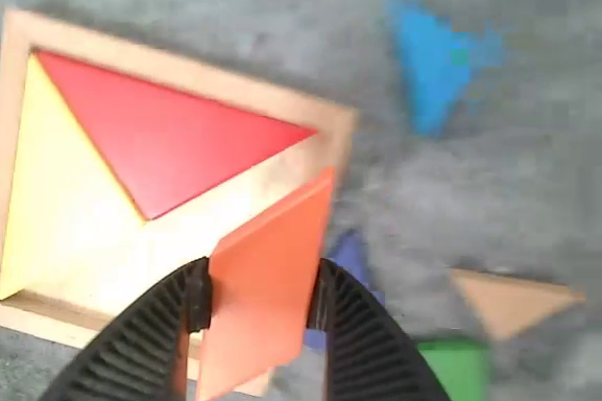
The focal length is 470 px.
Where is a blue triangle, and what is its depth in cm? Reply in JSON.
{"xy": [435, 65], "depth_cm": 15.5}
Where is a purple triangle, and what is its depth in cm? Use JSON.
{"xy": [352, 257], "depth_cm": 17.9}
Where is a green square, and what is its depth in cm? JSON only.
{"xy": [460, 372], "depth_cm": 18.6}
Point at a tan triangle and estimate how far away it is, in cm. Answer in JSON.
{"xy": [508, 298], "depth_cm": 17.8}
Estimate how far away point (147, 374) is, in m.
0.086
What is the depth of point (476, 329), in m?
0.189
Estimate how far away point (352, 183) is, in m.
0.177
